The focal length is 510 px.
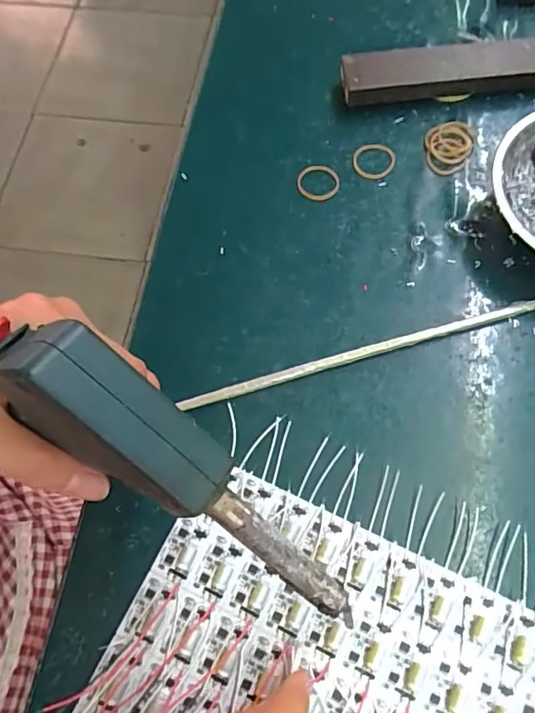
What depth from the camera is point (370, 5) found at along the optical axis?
1.376 ft

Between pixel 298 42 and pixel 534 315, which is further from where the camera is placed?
pixel 298 42

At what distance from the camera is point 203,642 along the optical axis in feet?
0.884

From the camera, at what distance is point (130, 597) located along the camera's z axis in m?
0.286

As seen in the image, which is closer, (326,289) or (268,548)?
(268,548)

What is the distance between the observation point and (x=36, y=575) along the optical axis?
35.1 cm

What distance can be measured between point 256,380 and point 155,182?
47.51 inches

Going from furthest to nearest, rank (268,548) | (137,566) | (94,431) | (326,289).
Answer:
1. (326,289)
2. (137,566)
3. (268,548)
4. (94,431)

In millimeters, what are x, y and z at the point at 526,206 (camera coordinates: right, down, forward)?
(176, -101, 328)

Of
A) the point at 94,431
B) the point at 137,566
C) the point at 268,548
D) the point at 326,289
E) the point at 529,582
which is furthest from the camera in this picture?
the point at 326,289

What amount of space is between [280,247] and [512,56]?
0.218m

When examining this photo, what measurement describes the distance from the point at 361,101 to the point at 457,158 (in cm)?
8.4

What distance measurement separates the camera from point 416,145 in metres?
0.366

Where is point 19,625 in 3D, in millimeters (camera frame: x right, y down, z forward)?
(-149, 166, 329)

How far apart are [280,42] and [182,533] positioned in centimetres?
37.8

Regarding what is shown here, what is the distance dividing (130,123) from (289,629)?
1.327 metres

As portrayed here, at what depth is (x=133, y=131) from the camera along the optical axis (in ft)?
4.385

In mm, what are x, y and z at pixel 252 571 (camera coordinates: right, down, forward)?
(-6, 118, 278)

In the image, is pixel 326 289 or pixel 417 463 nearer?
pixel 417 463

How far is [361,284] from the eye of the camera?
33.6cm

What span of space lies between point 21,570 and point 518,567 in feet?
1.004

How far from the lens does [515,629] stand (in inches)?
9.73

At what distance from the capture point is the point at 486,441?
0.285m
